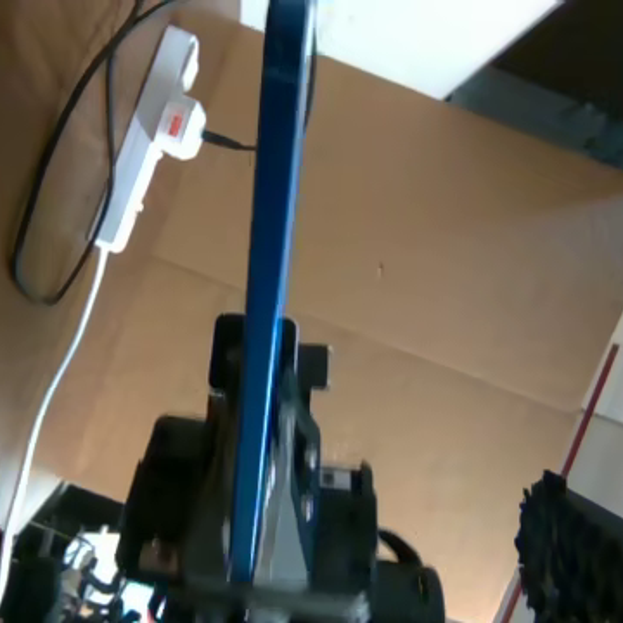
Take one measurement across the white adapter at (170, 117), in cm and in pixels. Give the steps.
Real span ≈ 20.4 cm
Edge pixels: (120, 252), (198, 45)
Span in pixels = sqrt((198 - 120)^2 + (252 - 45)^2) = 221 px
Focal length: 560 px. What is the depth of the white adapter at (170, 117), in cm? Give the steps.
Depth = focal length * real span / span in pixels = 560 * 20.4 / 221 = 51.7 cm
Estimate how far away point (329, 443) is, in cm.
95.0
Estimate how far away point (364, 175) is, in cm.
92.2
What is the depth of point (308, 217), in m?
0.93
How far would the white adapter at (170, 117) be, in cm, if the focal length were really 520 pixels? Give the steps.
Depth = focal length * real span / span in pixels = 520 * 20.4 / 221 = 48.0 cm
